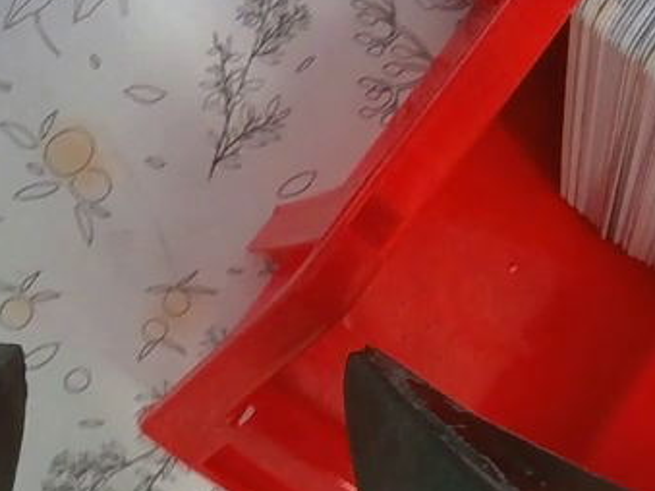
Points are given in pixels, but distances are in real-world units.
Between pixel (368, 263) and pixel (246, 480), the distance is 6 centimetres.
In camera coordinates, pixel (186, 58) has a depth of 21 centimetres.
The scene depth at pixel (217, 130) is 21 centimetres.
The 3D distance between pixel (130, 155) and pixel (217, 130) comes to 2 centimetres.
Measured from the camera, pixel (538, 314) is 24 centimetres away.
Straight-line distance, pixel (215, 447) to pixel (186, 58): 10 centimetres.
